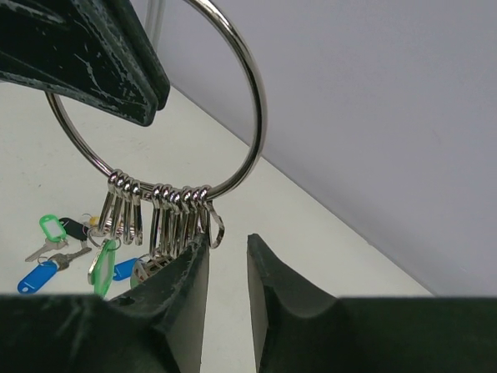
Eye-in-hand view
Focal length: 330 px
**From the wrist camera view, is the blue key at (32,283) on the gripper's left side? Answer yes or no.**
yes

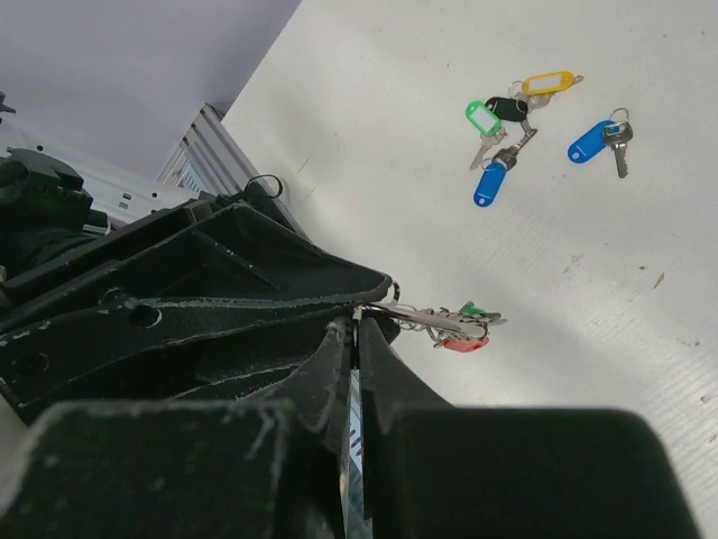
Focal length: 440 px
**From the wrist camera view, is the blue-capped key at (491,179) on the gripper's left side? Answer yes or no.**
no

